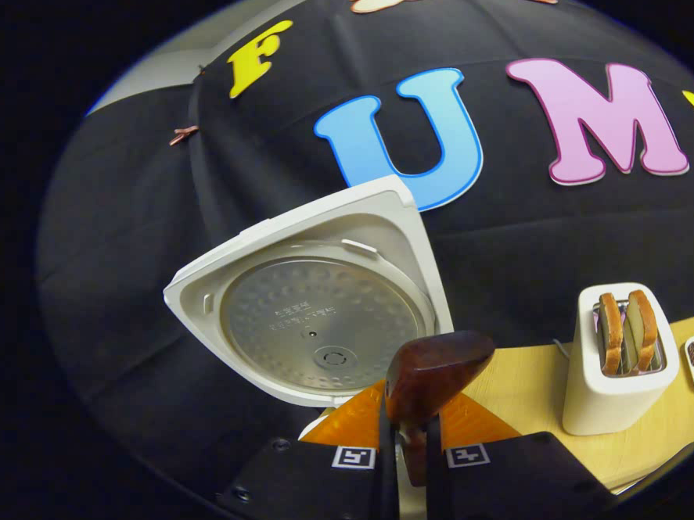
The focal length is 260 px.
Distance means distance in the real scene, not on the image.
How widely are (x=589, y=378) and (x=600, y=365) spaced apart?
2.6 centimetres

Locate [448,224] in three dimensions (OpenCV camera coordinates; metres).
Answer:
(0.195, -0.080, 0.454)

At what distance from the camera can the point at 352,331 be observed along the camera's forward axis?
0.200m

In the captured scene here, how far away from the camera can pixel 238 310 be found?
0.194 m

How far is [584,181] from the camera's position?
27.5cm

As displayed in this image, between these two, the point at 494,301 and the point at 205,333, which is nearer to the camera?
the point at 205,333

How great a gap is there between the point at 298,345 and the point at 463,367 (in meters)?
0.178

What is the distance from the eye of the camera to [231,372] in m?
0.721

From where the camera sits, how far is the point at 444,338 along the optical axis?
0.075 meters

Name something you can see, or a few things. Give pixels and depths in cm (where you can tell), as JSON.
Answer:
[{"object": "spoon", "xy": [433, 371], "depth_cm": 6.4}, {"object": "lid", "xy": [319, 324], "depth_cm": 19.9}, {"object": "white toaster", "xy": [612, 371]}]

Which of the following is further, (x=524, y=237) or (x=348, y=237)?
(x=524, y=237)

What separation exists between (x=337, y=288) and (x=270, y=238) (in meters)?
0.063

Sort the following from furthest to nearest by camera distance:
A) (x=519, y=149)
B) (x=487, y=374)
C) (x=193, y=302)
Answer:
1. (x=487, y=374)
2. (x=519, y=149)
3. (x=193, y=302)

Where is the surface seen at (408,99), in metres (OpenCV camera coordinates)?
(0.095, -0.361, 0.388)

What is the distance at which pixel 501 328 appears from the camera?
47.4 cm

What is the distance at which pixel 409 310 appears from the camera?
184 millimetres

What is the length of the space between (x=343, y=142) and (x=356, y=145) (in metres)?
0.031

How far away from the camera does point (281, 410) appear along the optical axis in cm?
80.6
